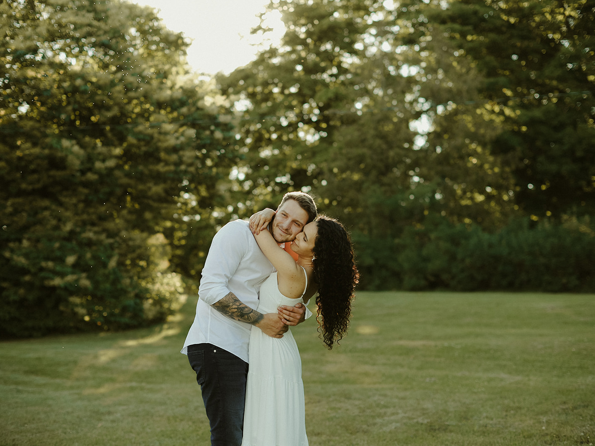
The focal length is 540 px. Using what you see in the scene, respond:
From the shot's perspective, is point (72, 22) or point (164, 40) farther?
point (164, 40)

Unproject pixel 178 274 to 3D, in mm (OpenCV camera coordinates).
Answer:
(-3568, 1551, 16083)

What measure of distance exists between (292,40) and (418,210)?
10475 mm

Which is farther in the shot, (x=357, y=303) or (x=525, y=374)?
(x=357, y=303)

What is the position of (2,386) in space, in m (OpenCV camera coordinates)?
(-4.09, 2.27, 7.41)

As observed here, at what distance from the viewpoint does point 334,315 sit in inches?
134

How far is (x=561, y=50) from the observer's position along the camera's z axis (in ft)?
74.1

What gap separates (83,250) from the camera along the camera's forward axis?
1196 cm

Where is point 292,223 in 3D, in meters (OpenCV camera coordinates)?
(-0.03, 0.00, 3.23)

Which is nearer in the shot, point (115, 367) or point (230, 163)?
point (115, 367)

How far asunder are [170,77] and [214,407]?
11710mm

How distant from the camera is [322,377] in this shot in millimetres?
8242

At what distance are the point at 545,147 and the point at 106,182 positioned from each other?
1972 centimetres

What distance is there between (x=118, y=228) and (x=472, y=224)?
14.6 metres

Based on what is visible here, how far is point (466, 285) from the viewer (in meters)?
19.9

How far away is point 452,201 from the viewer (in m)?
22.6

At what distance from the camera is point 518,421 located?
5727 mm

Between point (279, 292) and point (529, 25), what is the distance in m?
26.1

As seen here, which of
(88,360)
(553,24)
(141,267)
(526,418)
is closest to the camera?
(526,418)

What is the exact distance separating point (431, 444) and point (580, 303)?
1058 cm

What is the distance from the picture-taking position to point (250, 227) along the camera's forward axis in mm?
3191

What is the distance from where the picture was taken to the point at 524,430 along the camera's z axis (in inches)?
214

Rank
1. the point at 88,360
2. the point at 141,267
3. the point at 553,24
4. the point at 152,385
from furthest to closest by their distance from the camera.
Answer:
1. the point at 553,24
2. the point at 141,267
3. the point at 88,360
4. the point at 152,385
